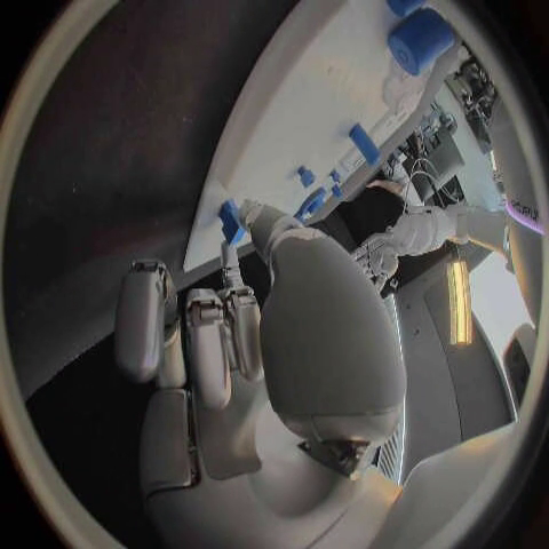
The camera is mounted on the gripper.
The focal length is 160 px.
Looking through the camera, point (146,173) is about 6.3 centimeters away.
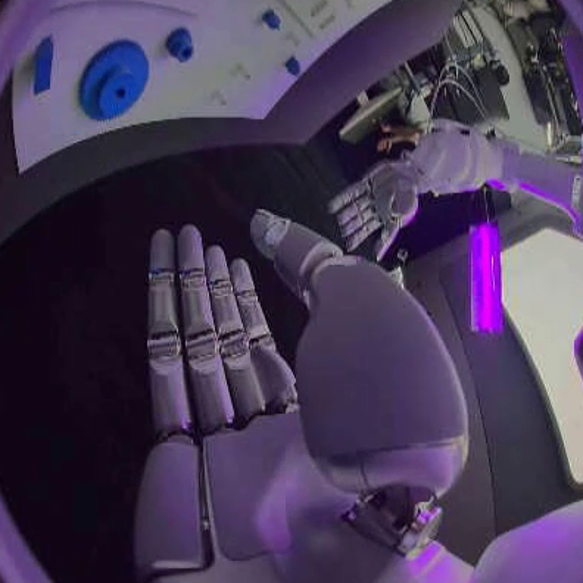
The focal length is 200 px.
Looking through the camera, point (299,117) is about 47.0 centimeters away.
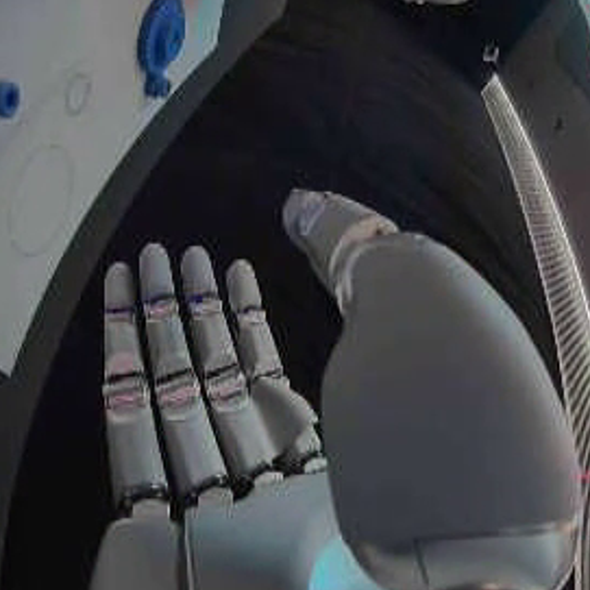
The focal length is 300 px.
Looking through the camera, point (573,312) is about 106.8 centimeters away.
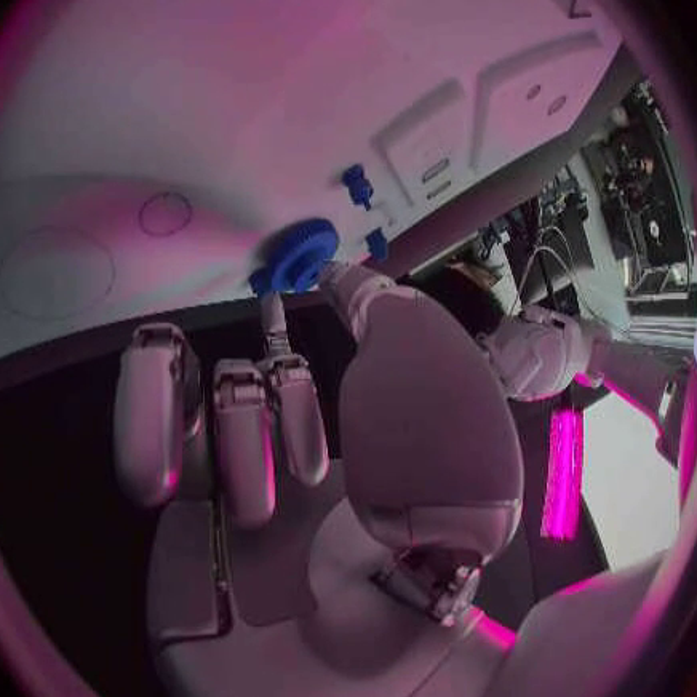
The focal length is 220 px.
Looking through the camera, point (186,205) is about 7.0 centimeters away.
